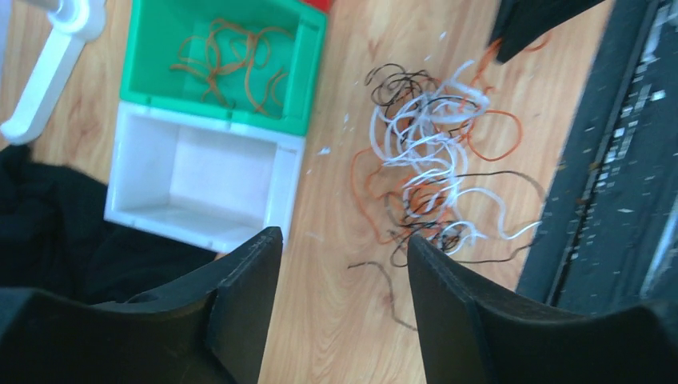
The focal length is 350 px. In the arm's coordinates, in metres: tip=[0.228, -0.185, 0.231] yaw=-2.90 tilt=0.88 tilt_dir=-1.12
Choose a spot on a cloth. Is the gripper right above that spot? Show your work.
Cloth: pixel (78, 256)
Spot straight below the gripper: (396, 210)
Error right in the image ≈ -0.391 m
Error up in the image ≈ -0.070 m
Image right, in the arm's axes = (cos(yaw), sin(yaw)) = (cos(-2.90), sin(-2.90)) = (-0.971, -0.239)
Image up, in the arm's axes = (-sin(yaw), cos(yaw)) = (0.239, -0.971)
Move = error right · image right + error up · image up = -0.391 · (-0.971, -0.239) + (-0.070) · (0.239, -0.971) = (0.363, 0.161) m
Goal = tip + move = (0.228, -0.185) + (0.363, 0.161) = (0.591, -0.024) m
Distance to move = √(0.363² + 0.161²) = 0.397 m
Lined up (within 0.02 m)? 0.397 ≥ 0.02, so no
